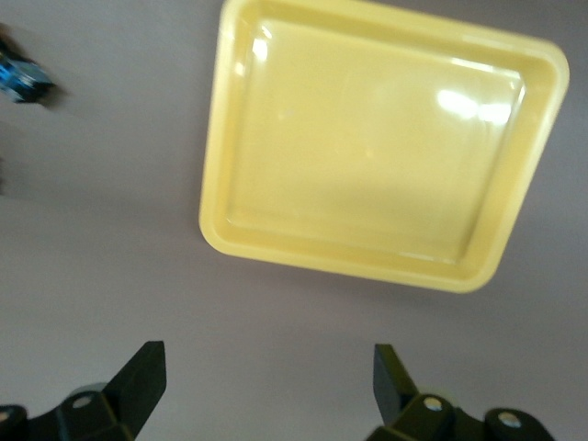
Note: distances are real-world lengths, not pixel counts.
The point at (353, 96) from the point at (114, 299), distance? I'd say 14.5 inches.
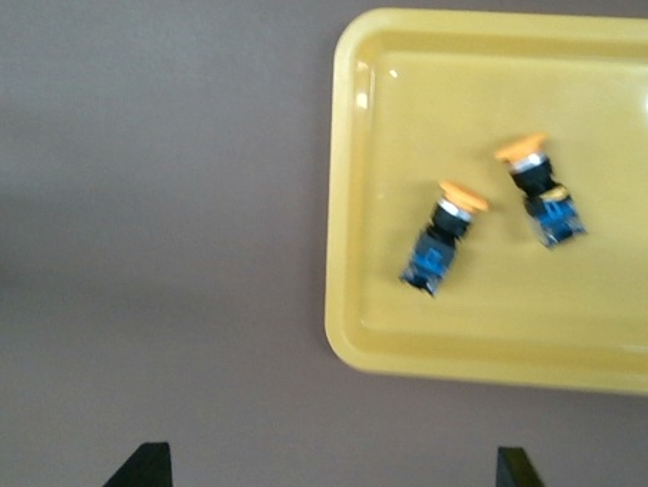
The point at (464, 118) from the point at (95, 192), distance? I'd say 12.0 inches.
